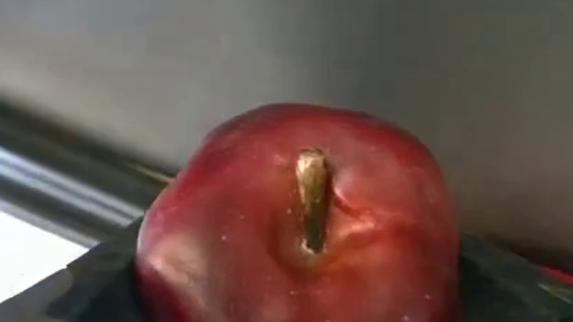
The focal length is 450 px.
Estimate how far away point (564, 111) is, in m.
0.13
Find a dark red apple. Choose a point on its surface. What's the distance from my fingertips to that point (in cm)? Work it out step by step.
Where the fingertips would meet: at (287, 231), depth ≈ 11.0 cm
Dark red apple: at (305, 244), depth ≈ 6.8 cm
Forward = object depth - fingertip depth = 6.8 - 11.0 = -4.2 cm
Right of the fingertips ≈ -0.1 cm
Down from the fingertips ≈ -0.5 cm
Total distance = sqrt(forward^2 + right^2 + down^2) = sqrt((-4.2)^2 + (-0.1)^2 + (-0.5)^2) = 4.2 cm
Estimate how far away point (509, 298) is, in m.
0.07
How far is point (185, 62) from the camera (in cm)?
16.0
